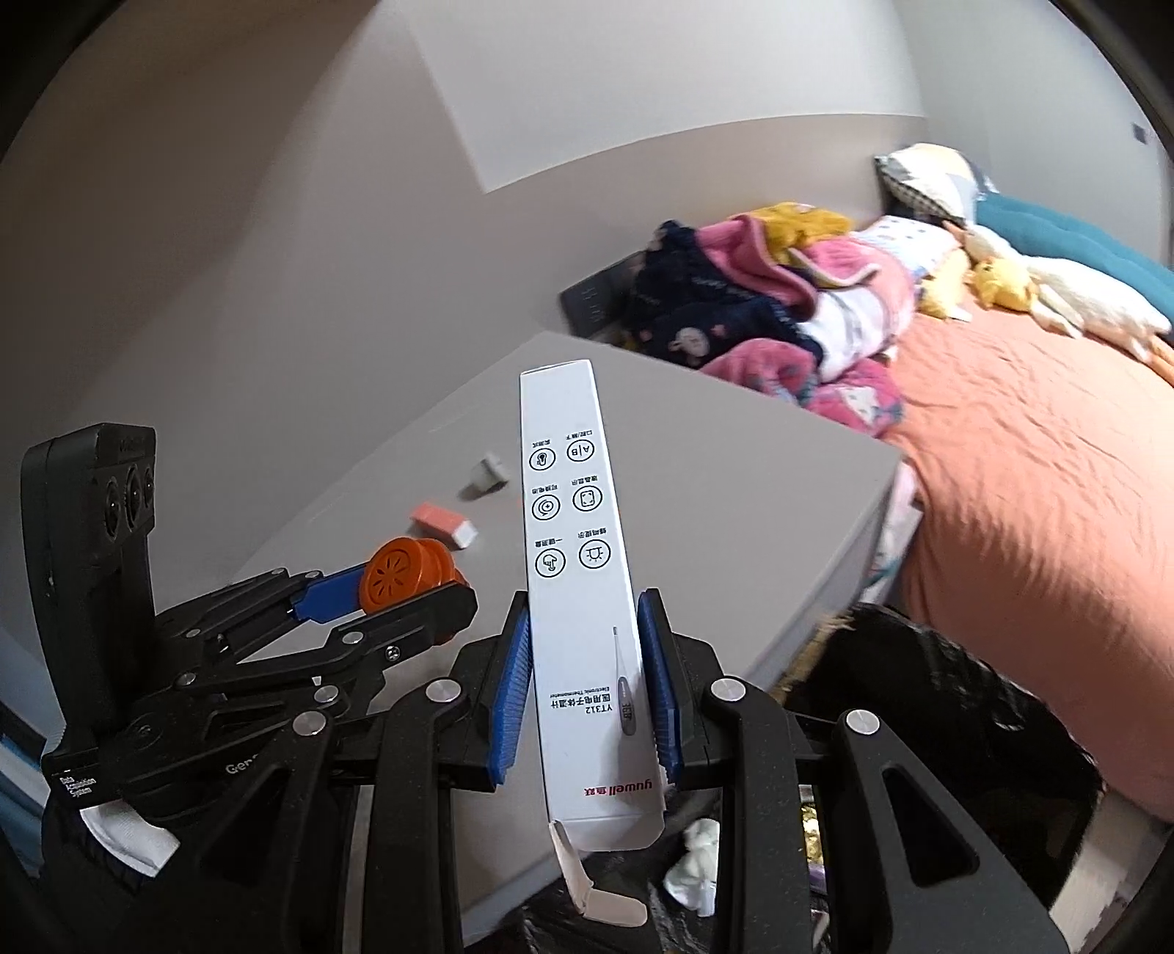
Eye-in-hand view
Locate a long white thermometer box and estimate the distance from the camera (inches). If something is missing from the image, reply "None". Answer: (577, 558), 4.4 in
